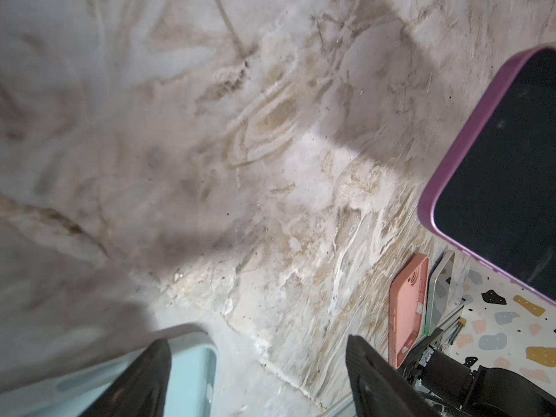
The light blue case located at (189,379) or the pink case located at (408,310): which one is farther away from the camera?
=> the pink case
For this image, determine the depth of point (272,151).
=> 124 millimeters
What is the distance between the camera and point (191,357)?
=> 112 millimeters
depth from camera for point (432,346)
=> 435 millimeters
Out of point (495,333) and point (157,176), which one is the farther away?
=> point (495,333)
Determine the distance from the pink case located at (408,310) to the light blue case located at (189,379).
=> 304 millimeters
